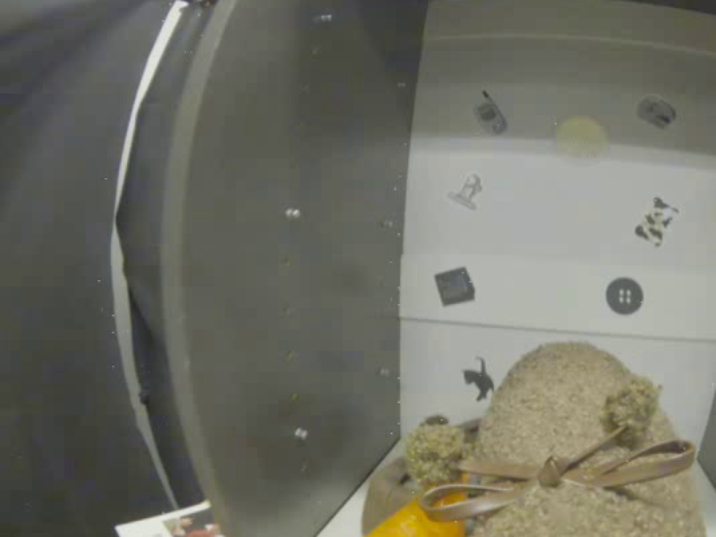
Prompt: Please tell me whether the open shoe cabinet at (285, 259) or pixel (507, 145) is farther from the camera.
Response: Pixel (507, 145) is deeper.

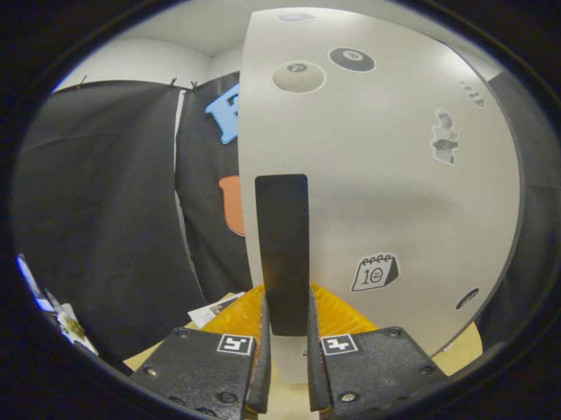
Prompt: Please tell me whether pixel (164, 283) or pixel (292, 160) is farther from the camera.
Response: Pixel (164, 283) is deeper.

